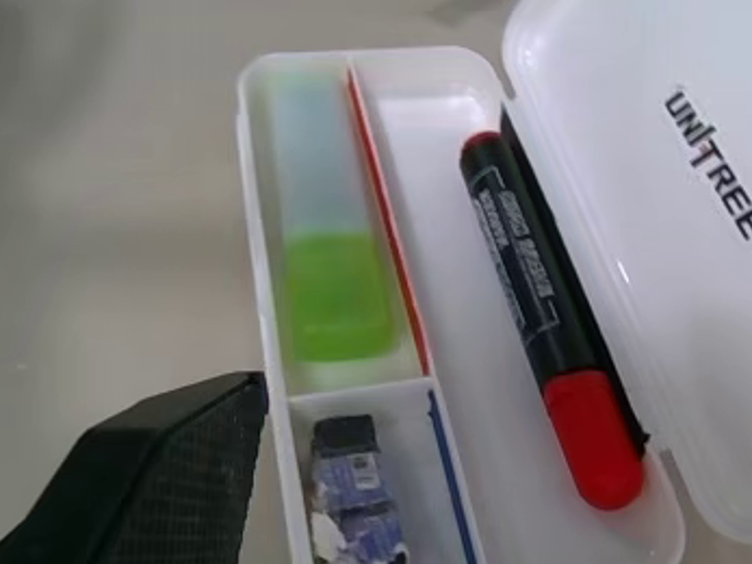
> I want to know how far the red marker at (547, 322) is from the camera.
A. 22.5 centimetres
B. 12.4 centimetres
A.
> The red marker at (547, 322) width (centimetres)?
1.9 centimetres
